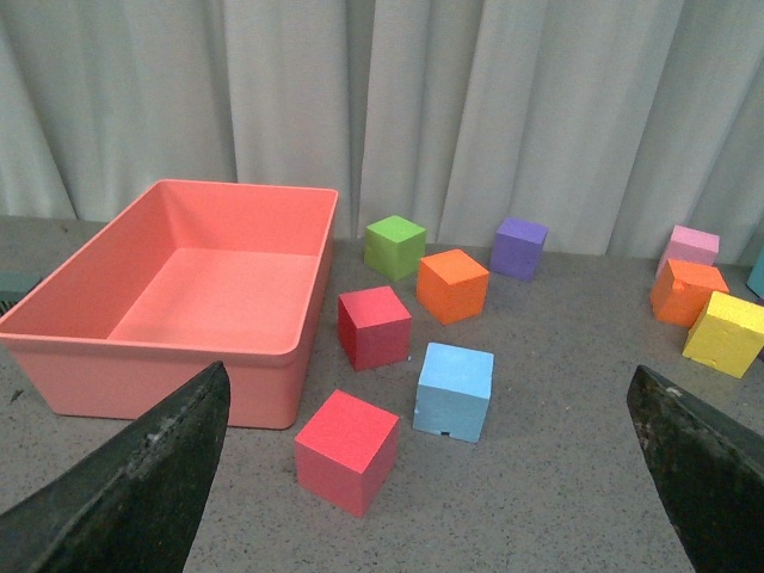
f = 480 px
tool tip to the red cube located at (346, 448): 268 mm
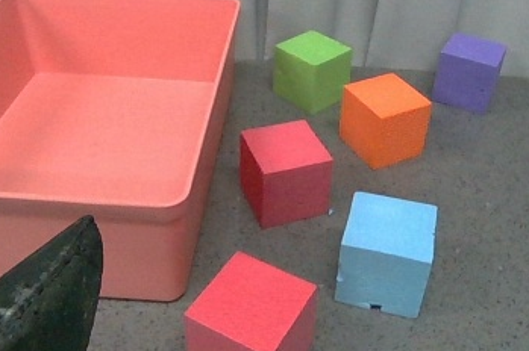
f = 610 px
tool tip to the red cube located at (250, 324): 270 mm
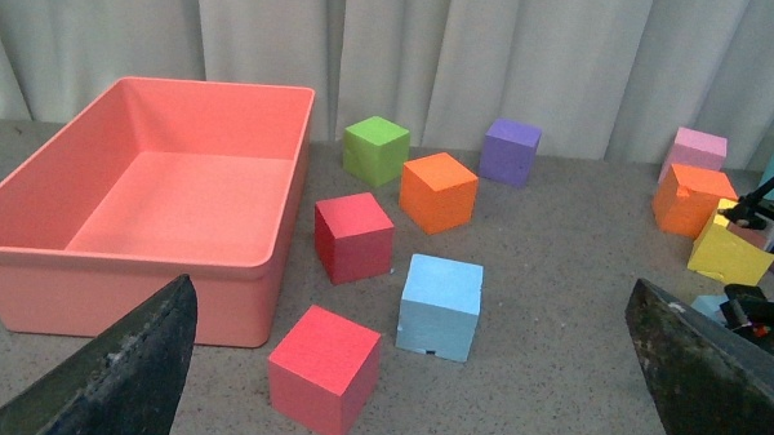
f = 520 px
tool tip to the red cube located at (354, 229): 376 mm
